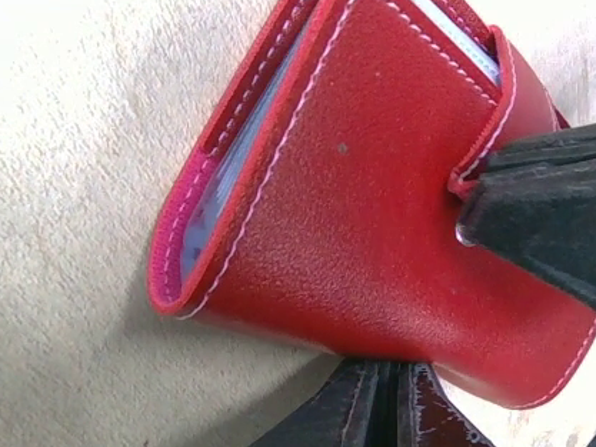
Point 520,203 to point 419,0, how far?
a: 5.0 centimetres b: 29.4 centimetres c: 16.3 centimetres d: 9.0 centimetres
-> a
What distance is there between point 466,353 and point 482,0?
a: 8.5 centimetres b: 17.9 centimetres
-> a
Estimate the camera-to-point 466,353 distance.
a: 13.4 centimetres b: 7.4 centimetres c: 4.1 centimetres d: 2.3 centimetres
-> a
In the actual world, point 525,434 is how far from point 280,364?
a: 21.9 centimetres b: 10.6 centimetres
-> b
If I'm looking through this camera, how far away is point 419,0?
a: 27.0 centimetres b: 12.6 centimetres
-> b
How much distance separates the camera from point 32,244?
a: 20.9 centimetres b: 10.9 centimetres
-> b
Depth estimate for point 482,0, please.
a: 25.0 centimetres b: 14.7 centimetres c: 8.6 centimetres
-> b
